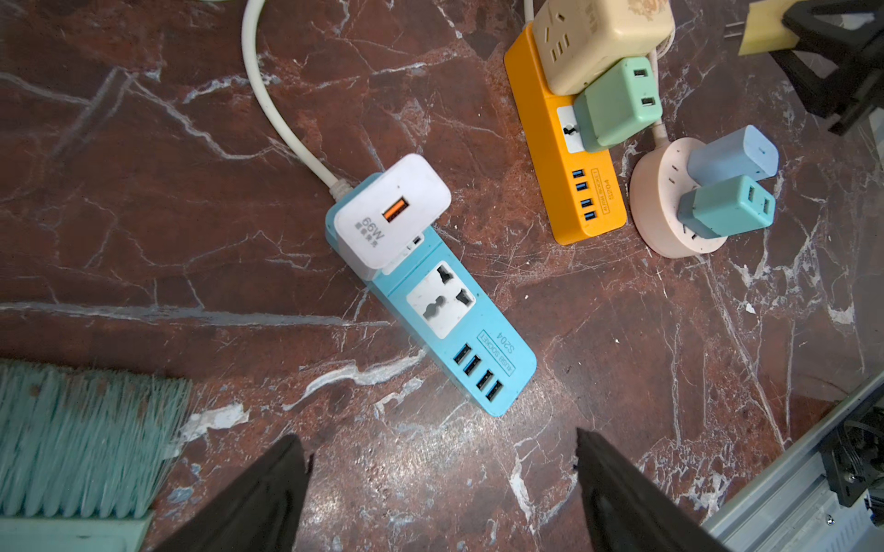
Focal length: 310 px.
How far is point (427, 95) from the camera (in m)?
0.233
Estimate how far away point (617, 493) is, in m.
0.074
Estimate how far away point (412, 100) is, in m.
0.228
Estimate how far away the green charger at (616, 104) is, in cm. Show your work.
Physical size ≈ 4.4 cm
Edges: (600, 76), (634, 134)
Size in pixels = √((634 − 600)² + (134 − 76)²) = 67 px
Distance = focal length × physical size / size in pixels = 310 × 4.4 / 67 = 20.4 cm
